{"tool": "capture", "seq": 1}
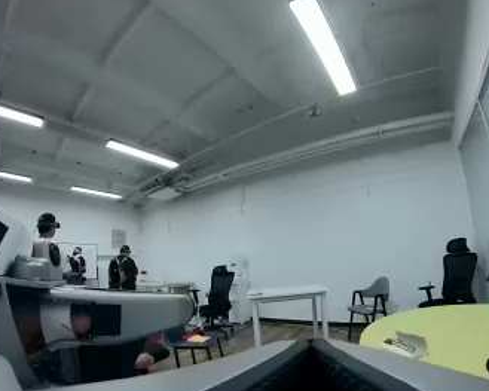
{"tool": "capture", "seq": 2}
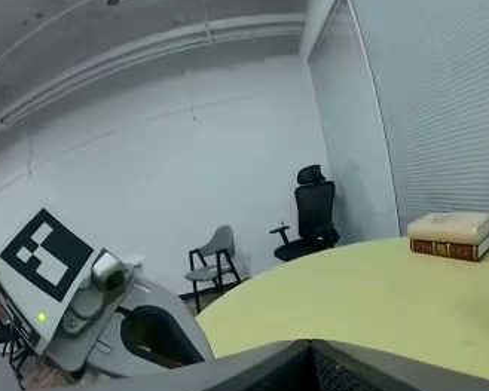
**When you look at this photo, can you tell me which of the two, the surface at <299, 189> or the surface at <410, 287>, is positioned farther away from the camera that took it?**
the surface at <299, 189>

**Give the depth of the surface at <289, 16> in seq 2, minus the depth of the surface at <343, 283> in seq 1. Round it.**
-0.9 metres

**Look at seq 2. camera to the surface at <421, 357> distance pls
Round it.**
0.2 metres

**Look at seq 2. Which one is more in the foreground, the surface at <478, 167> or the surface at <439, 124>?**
the surface at <478, 167>

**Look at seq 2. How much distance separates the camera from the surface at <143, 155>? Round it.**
2.7 metres

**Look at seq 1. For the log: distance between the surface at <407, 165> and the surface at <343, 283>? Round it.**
2.0 metres

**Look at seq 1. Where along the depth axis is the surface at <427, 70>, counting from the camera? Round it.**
1.8 metres

